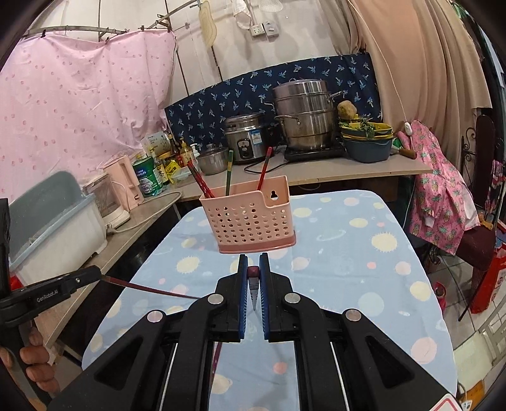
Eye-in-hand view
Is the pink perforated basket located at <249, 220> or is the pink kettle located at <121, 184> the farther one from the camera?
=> pink kettle
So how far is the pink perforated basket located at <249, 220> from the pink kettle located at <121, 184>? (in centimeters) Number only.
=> 62.1
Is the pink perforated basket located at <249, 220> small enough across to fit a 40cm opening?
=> Yep
